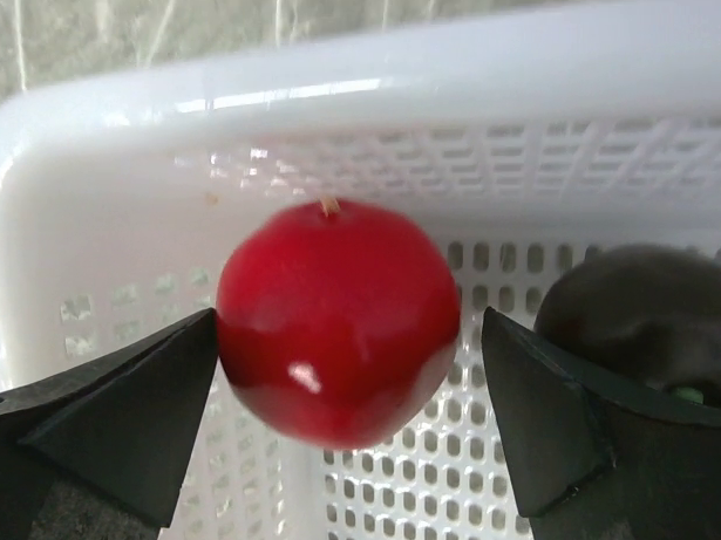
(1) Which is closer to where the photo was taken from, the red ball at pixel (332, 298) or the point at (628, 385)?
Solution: the point at (628, 385)
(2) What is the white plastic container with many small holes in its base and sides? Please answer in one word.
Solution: Basket
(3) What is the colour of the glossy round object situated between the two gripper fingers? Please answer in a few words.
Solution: Deep, glossy red
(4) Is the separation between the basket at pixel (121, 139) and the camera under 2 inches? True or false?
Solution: false
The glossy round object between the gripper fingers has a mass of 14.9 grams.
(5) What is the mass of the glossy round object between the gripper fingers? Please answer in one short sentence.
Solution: The mass of the object is 14.9 grams.
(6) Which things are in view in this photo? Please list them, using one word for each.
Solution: Gripper, basket, sphere, ovoid, surface
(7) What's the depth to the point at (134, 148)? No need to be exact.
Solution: 4 inches
